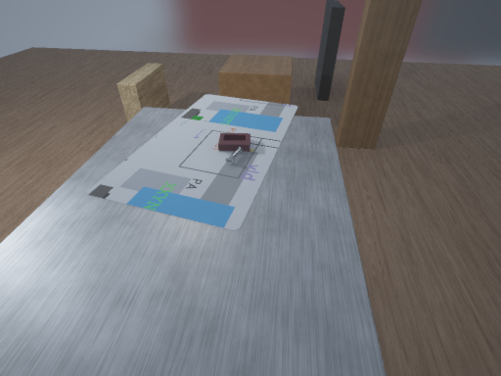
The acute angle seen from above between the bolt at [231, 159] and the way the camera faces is 25 degrees.
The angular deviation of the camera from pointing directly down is 51 degrees.
